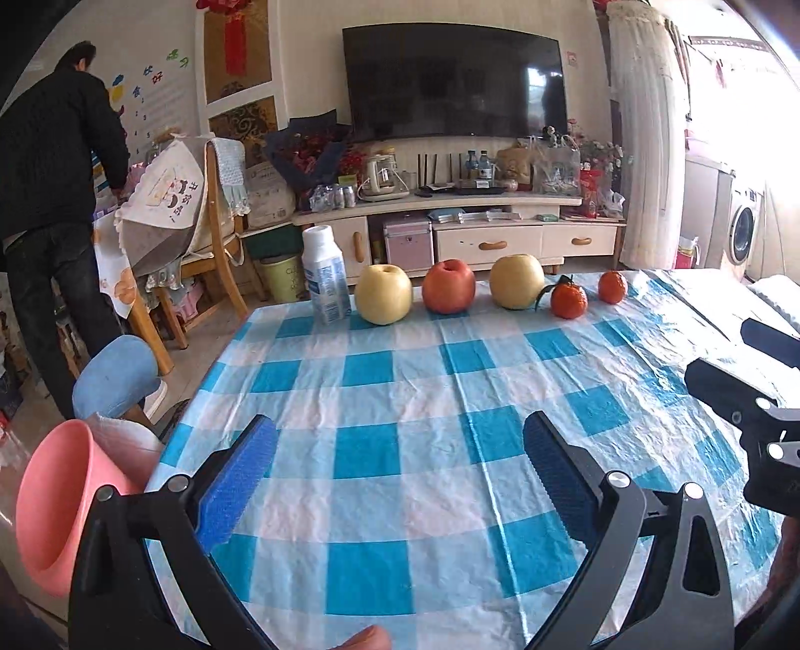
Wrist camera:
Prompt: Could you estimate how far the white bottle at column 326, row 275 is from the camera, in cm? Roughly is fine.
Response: Somewhere near 39 cm.

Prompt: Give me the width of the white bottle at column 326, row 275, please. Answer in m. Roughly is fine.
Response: Looks like 0.05 m.

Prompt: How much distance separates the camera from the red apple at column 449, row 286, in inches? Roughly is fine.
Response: The red apple at column 449, row 286 sits about 16 in away.

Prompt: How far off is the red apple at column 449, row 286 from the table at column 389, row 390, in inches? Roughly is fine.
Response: My estimate is 6 in.

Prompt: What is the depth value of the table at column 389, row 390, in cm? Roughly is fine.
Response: The depth is 31 cm.

